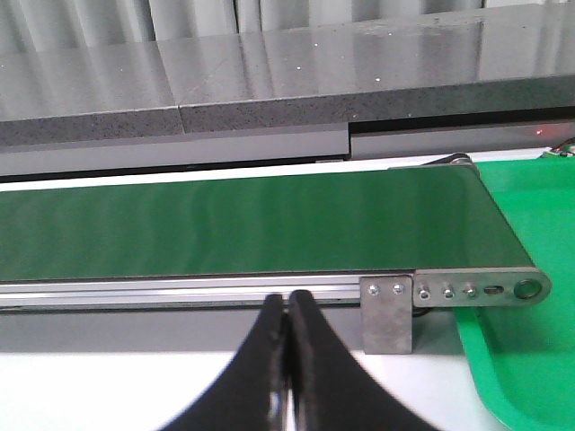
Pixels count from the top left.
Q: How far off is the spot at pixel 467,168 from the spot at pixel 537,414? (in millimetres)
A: 206 millimetres.
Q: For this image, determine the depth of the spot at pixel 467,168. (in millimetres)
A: 396 millimetres.
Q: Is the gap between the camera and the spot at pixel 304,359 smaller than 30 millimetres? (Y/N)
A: N.
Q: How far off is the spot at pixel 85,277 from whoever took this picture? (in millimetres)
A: 316 millimetres.
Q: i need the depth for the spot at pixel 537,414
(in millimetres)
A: 263 millimetres.
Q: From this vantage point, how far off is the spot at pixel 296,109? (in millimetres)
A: 563 millimetres.
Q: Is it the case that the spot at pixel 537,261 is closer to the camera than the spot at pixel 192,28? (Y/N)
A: Y.
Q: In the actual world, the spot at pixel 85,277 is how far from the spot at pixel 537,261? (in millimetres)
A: 363 millimetres.
